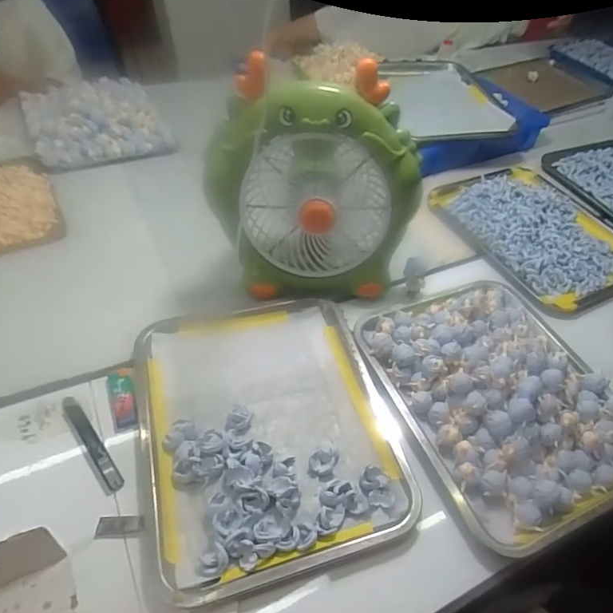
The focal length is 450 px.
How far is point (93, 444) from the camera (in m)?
0.483
